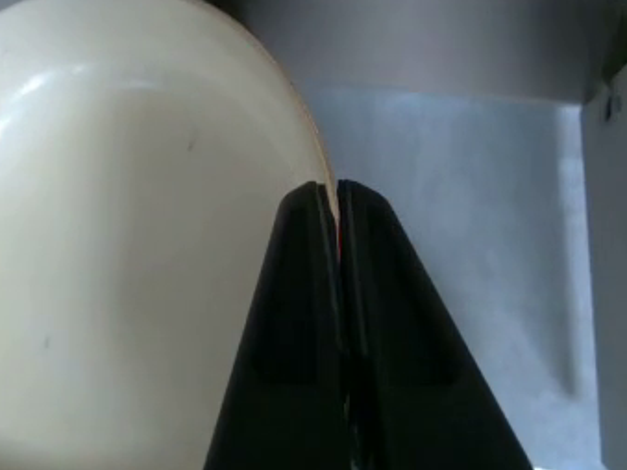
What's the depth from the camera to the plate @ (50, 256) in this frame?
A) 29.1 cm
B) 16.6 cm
B) 16.6 cm
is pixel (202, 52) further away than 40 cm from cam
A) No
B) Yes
A) No
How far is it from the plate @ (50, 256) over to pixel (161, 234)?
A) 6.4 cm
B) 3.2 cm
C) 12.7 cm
B) 3.2 cm
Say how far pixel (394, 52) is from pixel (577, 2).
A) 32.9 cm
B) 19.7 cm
B) 19.7 cm
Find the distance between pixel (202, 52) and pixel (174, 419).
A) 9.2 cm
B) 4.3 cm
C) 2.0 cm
A) 9.2 cm
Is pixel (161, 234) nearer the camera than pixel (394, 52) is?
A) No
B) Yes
B) Yes
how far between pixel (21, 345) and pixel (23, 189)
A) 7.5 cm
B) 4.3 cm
B) 4.3 cm
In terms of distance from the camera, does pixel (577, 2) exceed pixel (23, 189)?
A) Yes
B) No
A) Yes
